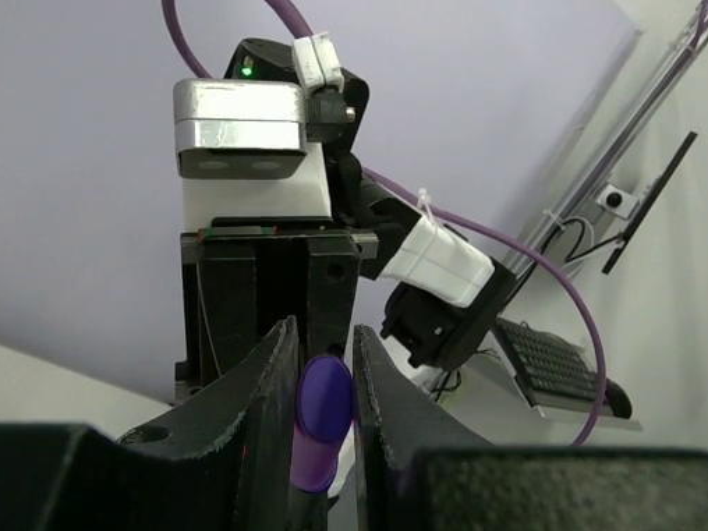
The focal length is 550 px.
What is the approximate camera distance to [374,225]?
0.339 m

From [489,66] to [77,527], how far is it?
0.868 metres

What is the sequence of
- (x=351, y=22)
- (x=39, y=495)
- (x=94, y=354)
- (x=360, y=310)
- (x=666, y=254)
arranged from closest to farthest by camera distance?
(x=39, y=495), (x=351, y=22), (x=94, y=354), (x=360, y=310), (x=666, y=254)

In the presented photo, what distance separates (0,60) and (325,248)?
65.6 centimetres

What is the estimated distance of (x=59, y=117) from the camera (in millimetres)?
689

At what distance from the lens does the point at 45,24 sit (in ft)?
2.126

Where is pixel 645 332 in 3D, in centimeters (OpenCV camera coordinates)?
(63.2, 14.5, 117.8)

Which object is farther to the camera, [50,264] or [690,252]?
[690,252]

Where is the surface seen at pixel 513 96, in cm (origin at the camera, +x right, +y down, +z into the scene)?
(24.5, -25.9, 84.1)

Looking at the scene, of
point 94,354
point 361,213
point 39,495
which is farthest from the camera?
point 94,354

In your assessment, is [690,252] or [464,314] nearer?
[464,314]

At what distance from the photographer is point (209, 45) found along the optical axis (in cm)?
69.6

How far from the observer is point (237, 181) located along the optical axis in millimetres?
211

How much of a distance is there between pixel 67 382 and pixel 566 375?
76.3cm

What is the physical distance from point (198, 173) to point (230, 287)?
0.043 m

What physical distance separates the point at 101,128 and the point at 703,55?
3.175 ft

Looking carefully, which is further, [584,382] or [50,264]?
[584,382]

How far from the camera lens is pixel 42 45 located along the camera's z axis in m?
0.655

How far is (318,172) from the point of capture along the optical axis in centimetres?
21.9

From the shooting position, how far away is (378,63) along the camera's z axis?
77.0 centimetres

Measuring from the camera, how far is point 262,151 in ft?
0.576

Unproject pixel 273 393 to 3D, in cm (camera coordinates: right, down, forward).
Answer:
(-1.4, 2.3, 9.7)

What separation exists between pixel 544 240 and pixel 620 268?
0.991ft
